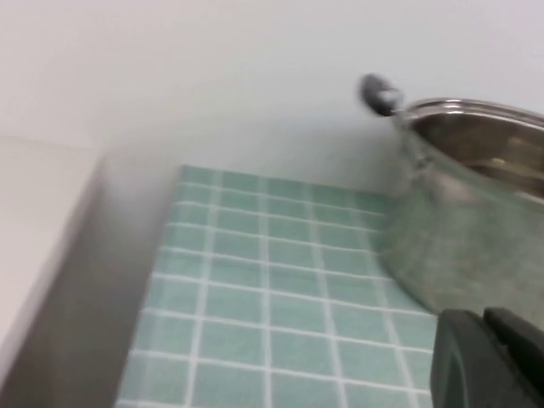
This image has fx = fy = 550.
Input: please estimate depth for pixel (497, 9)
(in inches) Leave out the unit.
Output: 19.9
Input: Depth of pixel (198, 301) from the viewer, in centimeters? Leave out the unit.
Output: 38.6
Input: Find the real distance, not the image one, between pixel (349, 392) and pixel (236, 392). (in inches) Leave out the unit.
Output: 2.8
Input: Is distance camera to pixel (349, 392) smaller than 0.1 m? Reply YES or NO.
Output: NO
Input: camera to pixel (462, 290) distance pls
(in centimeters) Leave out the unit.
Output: 40.5
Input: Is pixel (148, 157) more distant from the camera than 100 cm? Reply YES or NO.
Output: NO
